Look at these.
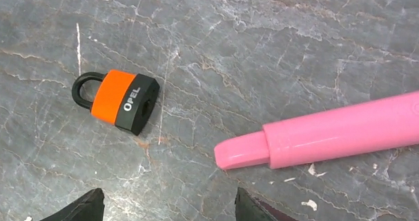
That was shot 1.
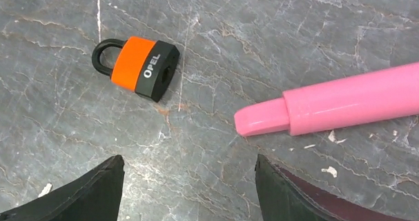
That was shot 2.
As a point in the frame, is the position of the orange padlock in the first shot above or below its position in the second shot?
Below
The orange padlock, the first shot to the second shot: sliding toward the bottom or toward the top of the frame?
Toward the top
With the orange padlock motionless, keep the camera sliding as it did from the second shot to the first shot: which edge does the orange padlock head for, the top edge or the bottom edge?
The bottom edge
